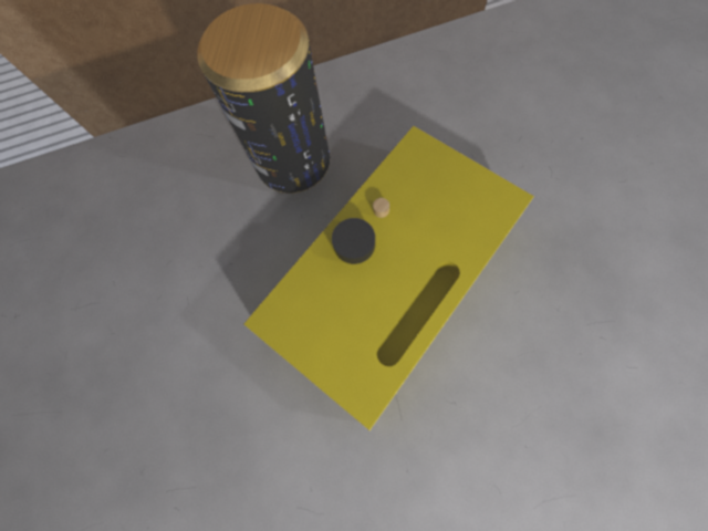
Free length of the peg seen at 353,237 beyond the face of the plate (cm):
1.2 centimeters
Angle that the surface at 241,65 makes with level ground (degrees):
0 degrees
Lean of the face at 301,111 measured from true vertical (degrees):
0 degrees
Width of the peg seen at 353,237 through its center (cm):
3.0 centimeters
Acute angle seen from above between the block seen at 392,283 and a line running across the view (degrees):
52 degrees
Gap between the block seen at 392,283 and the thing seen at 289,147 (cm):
4.5 centimeters
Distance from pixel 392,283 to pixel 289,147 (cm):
11.9 centimeters
